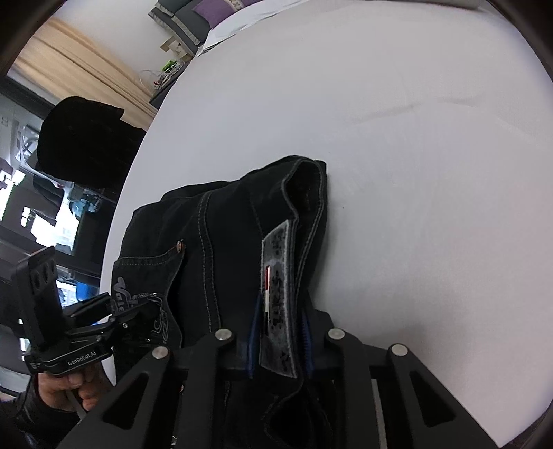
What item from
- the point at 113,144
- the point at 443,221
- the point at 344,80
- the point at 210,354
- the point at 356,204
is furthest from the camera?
the point at 113,144

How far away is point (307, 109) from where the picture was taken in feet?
0.77

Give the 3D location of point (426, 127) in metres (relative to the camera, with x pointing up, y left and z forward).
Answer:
(0.107, -0.143, 0.151)

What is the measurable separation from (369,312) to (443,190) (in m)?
0.11

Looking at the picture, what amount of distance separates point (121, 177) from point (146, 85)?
917mm

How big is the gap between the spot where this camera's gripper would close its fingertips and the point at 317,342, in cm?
5.3

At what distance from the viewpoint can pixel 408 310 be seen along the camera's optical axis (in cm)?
12.1

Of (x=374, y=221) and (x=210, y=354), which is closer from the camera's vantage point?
(x=210, y=354)

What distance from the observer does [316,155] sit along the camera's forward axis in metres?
0.20

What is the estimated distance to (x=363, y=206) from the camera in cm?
16.2

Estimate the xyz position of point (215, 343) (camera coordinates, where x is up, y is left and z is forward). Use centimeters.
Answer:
(-4.1, 2.5, 7.5)

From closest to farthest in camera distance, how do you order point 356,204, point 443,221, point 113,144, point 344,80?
point 443,221, point 356,204, point 344,80, point 113,144

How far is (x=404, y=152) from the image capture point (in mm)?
157

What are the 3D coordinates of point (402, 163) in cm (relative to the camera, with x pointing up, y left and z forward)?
(6.4, -10.6, 15.5)

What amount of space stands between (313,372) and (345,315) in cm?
8.4

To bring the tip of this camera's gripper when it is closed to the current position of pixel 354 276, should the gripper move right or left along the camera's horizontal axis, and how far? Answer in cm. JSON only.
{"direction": "right", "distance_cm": 5.3}

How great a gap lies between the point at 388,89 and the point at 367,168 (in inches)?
5.01

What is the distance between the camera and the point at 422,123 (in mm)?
154

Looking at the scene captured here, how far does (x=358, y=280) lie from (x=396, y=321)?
41mm

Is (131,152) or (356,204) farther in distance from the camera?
(131,152)

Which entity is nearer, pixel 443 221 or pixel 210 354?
pixel 210 354

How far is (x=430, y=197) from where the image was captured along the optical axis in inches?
5.32

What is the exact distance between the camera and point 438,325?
0.346 ft

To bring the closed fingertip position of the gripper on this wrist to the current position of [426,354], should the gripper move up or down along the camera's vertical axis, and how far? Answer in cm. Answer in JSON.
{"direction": "down", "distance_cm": 4.0}

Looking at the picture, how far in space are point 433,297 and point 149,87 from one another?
2.08 m

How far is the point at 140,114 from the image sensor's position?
1176 millimetres

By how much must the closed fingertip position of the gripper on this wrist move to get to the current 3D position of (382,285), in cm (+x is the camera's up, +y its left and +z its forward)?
(0.4, -7.2, 0.7)
